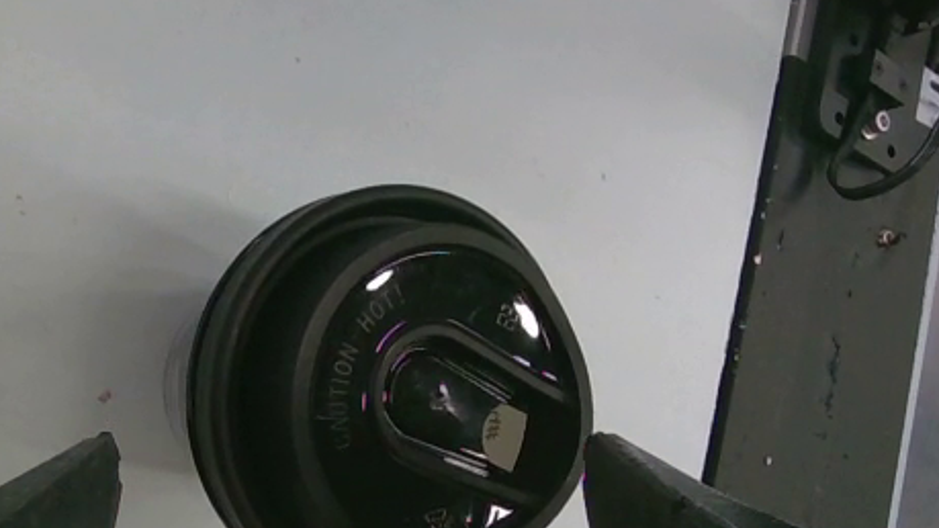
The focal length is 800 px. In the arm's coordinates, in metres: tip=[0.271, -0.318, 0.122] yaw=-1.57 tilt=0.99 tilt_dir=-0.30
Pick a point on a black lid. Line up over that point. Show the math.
Black lid: pixel (387, 393)
Going straight down, the gripper lands at: (346, 454)
Gap right in the picture ≈ 0.009 m
Gap up in the picture ≈ 0.011 m
Picture right, in the arm's axes = (cos(yaw), sin(yaw)) = (cos(-1.57), sin(-1.57)) = (0.001, -1.000)
Picture up, in the arm's axes = (-sin(yaw), cos(yaw)) = (1.000, 0.001)
Move = gap right · picture right + gap up · picture up = 0.009 · (0.001, -1.000) + 0.011 · (1.000, 0.001) = (0.011, -0.009) m
New position = tip + move = (0.271, -0.318) + (0.011, -0.009) = (0.282, -0.327) m
Length of the move = √(0.011² + (-0.009)²) = 0.014 m
Lined up to begin with (within 0.02 m)? 0.014 < 0.02, so yes
